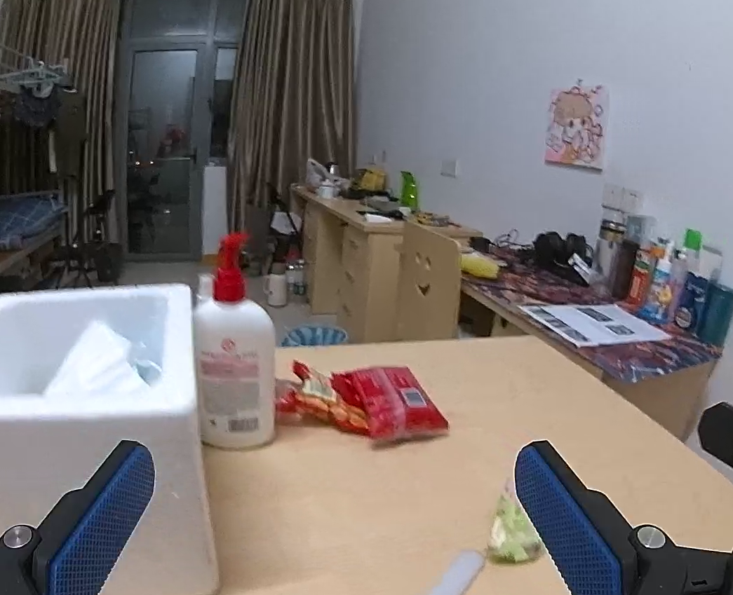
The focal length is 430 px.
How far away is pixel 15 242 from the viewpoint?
2.106 m

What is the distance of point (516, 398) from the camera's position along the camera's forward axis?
0.534 meters

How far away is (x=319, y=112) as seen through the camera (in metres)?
3.483

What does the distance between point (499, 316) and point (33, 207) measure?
10.882 ft

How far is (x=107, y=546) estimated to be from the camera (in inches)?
2.70

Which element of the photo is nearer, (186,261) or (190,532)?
(190,532)

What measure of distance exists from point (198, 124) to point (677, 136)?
3.501 metres

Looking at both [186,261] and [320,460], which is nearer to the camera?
[320,460]

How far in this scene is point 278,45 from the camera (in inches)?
125.02

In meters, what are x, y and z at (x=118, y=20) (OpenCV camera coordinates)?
(-2.022, -2.391, 2.643)

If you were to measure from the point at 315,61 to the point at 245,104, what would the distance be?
71.5cm

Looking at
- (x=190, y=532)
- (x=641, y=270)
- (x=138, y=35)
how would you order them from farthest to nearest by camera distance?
(x=138, y=35) > (x=641, y=270) > (x=190, y=532)

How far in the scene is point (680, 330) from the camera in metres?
0.891

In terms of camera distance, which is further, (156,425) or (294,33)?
(294,33)

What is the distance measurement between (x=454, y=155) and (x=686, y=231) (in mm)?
1364

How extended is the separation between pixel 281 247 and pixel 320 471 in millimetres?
2860

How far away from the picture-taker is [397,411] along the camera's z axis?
41.9 cm

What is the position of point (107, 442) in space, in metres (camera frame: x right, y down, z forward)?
(-0.115, 0.065, 0.161)

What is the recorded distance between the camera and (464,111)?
6.604 feet

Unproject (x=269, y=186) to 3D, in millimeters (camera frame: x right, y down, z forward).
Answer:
(-710, -837, 3096)

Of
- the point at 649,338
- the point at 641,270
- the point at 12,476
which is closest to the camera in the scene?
the point at 12,476

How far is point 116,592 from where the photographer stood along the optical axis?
191 millimetres

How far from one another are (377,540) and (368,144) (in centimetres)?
332.7
